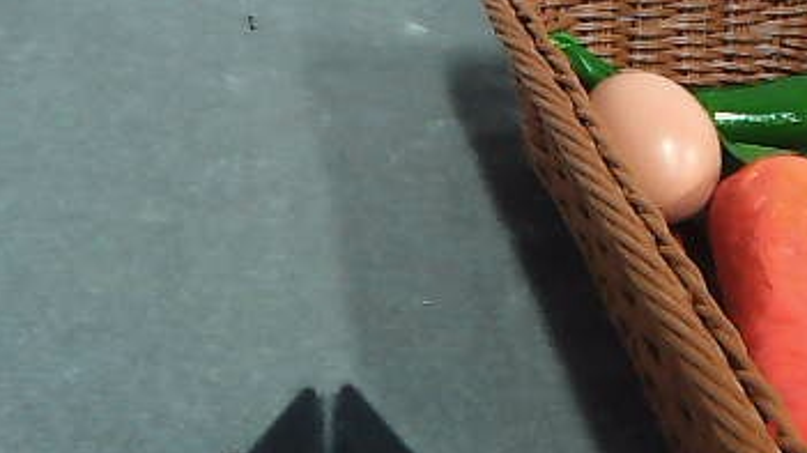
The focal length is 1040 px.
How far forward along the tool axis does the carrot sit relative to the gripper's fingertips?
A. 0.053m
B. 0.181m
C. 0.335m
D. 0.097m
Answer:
B
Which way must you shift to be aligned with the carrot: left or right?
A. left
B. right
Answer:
B
